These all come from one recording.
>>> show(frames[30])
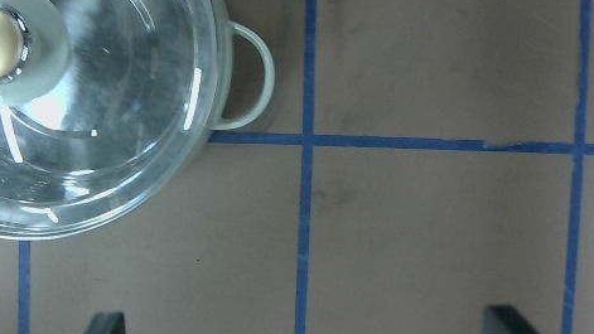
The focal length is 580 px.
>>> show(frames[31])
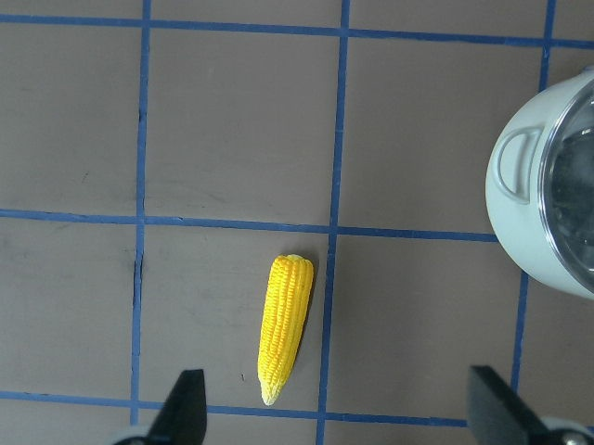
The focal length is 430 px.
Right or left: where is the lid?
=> right
